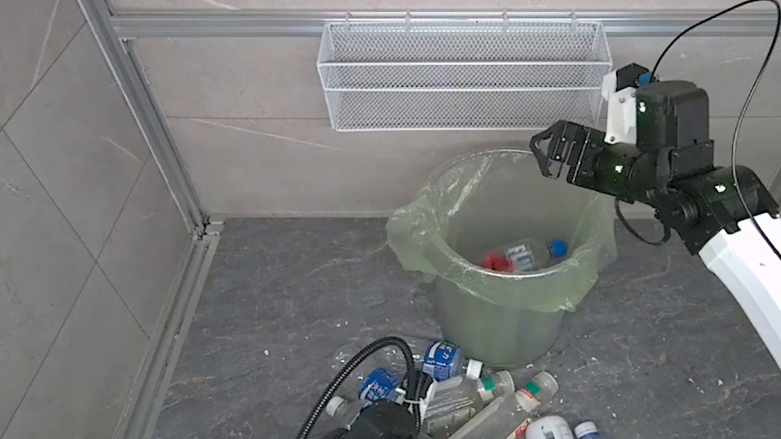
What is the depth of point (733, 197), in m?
0.540
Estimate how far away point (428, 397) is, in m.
0.768
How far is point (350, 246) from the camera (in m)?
1.188
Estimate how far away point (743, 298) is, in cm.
53.7
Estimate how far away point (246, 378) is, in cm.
99.8
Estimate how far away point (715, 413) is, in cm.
96.3
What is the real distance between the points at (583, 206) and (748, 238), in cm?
37.1
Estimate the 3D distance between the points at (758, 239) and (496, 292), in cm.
36.6
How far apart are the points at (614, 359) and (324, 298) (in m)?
0.530
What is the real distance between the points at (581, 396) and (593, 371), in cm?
5.3
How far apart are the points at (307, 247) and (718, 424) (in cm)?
80.2
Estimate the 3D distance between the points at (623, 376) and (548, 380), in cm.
14.1
